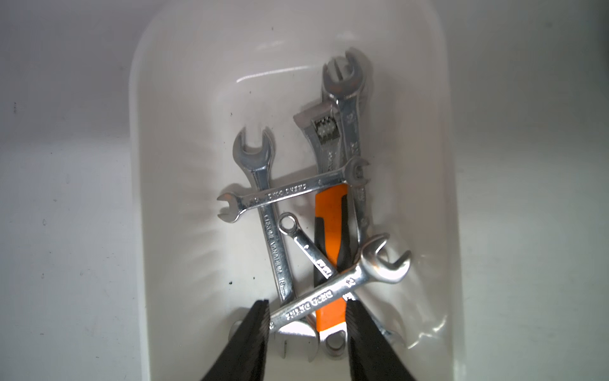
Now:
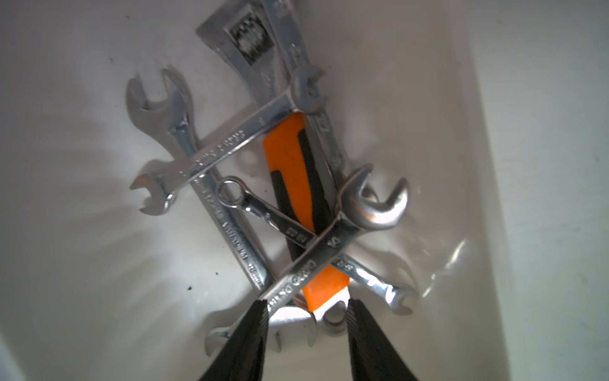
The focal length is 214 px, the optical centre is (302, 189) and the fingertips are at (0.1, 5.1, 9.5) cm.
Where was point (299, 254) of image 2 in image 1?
[321, 282]
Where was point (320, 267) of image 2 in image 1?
[334, 298]
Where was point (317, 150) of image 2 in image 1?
[352, 211]
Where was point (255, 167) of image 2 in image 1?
[304, 208]
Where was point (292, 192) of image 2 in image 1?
[328, 235]
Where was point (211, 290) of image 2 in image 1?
[245, 290]
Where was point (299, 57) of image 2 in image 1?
[355, 149]
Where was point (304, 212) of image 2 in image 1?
[332, 252]
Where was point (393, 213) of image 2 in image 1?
[397, 273]
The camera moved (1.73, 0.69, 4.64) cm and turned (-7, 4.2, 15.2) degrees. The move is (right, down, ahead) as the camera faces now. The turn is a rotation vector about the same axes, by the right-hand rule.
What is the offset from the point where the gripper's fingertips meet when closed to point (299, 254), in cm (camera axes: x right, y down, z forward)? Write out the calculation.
In image 1: (321, 282)
Lens distortion: small, but non-square pixels can throw off triangulation
Depth ≈ 11.9 cm
Right of the camera ≈ -0.2 cm
Down from the camera ≈ 3.3 cm
From the fingertips = (right, down, depth) - fingertips = (-0.2, 3.3, 11.9) - (0.1, 5.1, 9.5) = (-0.3, -1.8, 2.4) cm
Is that point where the fingertips would close? no
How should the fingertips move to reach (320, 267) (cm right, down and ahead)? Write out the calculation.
In image 1: (334, 298)
Lens distortion: small, but non-square pixels can throw off triangulation
Depth ≈ 11.4 cm
Right of the camera ≈ 0.9 cm
Down from the camera ≈ 3.9 cm
From the fingertips = (right, down, depth) - fingertips = (0.9, 3.9, 11.4) - (0.1, 5.1, 9.5) = (0.8, -1.2, 1.9) cm
Is that point where the fingertips would close? no
